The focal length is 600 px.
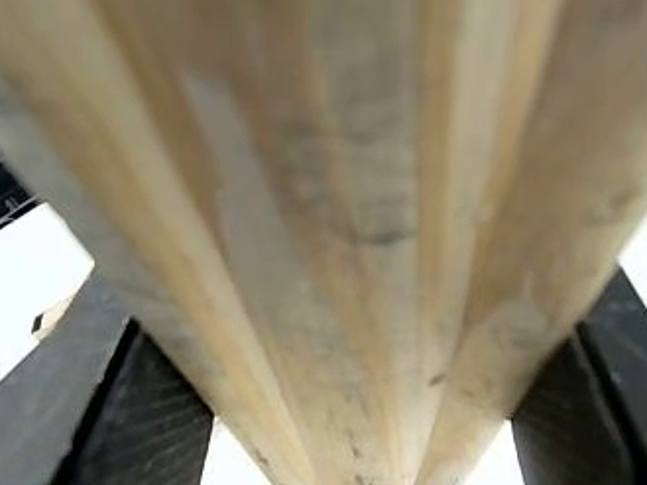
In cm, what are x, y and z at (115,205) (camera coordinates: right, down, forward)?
(-1.8, -0.3, 5.3)

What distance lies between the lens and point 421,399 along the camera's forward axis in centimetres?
7.3

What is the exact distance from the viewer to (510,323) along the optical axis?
0.206 ft

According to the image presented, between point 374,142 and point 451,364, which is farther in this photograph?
point 451,364

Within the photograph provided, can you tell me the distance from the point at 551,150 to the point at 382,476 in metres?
0.063

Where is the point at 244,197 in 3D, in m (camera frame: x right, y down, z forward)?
(-0.007, -0.004, 0.051)

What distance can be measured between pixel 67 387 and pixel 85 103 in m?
0.031

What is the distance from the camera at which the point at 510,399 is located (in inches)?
2.89

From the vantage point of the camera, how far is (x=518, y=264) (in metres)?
0.058

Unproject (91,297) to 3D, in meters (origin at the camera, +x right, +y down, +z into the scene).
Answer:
(-0.026, 0.006, 0.072)

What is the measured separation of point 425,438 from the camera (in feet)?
0.270

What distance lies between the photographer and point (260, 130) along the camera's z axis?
1.79 inches

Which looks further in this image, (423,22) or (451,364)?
(451,364)

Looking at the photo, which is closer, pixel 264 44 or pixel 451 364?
pixel 264 44

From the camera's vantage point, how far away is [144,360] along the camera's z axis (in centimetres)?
6.6

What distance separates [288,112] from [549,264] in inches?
1.21

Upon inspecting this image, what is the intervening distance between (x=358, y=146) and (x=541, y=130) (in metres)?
0.015

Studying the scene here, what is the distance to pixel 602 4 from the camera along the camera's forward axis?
3.9 cm

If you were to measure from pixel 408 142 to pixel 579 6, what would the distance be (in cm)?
1.5

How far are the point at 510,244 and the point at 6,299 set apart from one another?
0.601 m

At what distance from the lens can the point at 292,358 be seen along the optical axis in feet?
0.220
